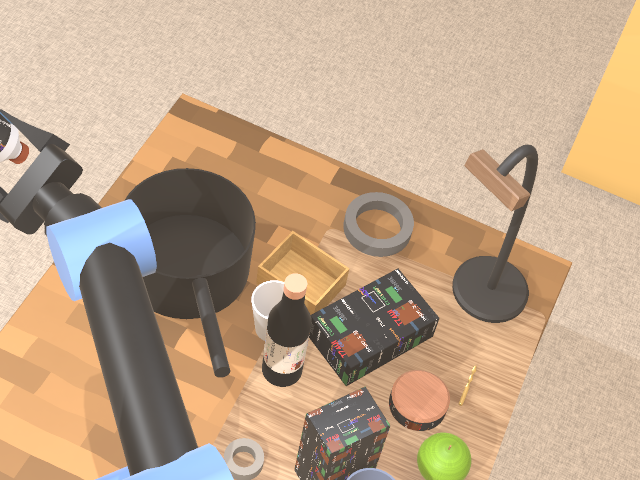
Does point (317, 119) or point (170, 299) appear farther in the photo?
point (317, 119)

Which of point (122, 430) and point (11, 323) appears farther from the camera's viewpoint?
point (11, 323)

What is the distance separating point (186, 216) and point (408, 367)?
0.43 meters

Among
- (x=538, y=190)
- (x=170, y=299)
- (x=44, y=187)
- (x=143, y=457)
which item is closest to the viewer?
(x=143, y=457)

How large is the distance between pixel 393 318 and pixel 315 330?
0.12m

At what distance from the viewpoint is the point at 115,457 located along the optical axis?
160.5cm

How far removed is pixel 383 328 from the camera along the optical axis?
170.3 cm

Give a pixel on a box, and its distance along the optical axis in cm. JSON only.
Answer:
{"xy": [341, 438], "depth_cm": 146.4}

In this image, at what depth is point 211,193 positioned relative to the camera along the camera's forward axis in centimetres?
179.8

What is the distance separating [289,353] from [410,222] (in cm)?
36.1

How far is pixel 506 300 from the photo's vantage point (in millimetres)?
1800

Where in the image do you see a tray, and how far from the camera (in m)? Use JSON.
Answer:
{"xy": [308, 264], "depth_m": 1.819}

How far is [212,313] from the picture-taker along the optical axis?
160.7 centimetres

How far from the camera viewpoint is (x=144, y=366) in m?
1.20

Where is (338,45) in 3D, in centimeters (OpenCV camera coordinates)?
(5.0, -53.0, 317.5)

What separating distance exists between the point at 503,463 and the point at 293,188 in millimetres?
930

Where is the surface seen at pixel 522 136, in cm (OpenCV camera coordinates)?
(53.1, -27.1, 305.3)

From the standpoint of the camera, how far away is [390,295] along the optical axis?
68.41 inches

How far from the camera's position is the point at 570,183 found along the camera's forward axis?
9.768ft
